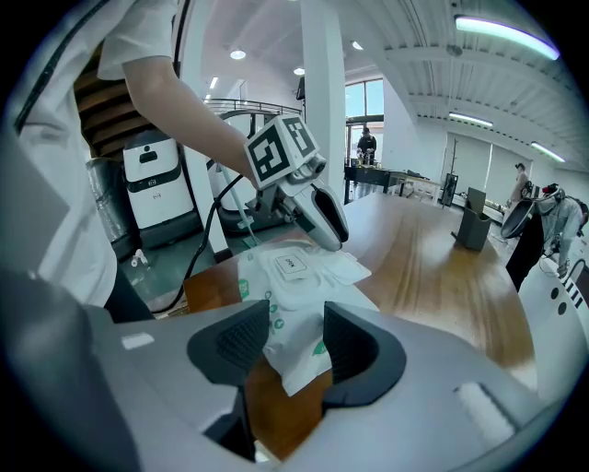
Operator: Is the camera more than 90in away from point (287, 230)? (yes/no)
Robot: no
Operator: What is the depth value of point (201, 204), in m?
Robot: It's 0.813m away.
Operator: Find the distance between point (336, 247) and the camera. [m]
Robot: Its depth is about 0.197m.
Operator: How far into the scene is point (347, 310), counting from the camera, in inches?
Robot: 3.2in or so.
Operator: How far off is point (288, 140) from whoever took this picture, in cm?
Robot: It's 13.3cm away.
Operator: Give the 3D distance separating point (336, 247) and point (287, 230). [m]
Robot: They're about 1.161m apart.
